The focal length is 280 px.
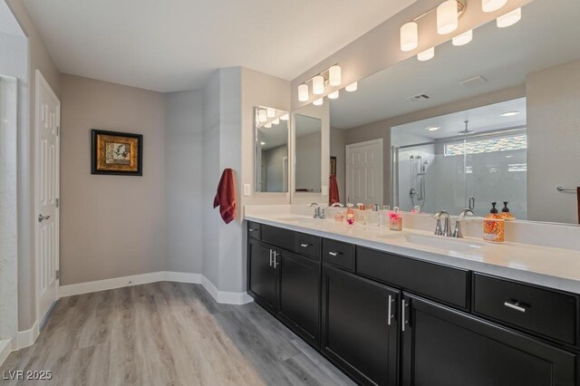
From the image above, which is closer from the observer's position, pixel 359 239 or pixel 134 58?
pixel 359 239

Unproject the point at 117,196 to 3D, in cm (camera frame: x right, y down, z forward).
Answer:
(-203, 4, 326)

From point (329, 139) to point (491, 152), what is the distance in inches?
52.8

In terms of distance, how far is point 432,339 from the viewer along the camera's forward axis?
1203 mm

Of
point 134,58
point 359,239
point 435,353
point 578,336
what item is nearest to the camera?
point 578,336

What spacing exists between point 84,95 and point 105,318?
2358mm

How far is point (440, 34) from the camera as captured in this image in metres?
1.73

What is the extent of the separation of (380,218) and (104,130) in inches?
124

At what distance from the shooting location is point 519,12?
1.42 metres

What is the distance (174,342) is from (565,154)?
8.67 feet

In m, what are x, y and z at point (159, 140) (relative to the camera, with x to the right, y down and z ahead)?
(-1.64, -0.66, 3.49)

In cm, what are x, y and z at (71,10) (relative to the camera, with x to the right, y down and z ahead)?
(-155, -129, 196)

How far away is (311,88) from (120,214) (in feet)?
8.61

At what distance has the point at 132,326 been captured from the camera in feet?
7.61

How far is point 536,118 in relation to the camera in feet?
4.55

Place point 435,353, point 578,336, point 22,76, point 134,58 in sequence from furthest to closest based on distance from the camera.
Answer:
point 134,58, point 22,76, point 435,353, point 578,336

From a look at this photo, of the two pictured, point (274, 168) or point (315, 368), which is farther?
point (274, 168)

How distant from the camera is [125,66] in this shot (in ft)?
9.20

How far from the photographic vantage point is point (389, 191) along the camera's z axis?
6.86 ft

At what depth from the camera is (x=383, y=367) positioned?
1396 mm

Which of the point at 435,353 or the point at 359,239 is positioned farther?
the point at 359,239

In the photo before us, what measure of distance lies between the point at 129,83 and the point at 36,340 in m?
2.65

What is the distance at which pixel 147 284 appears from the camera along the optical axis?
3.37 meters
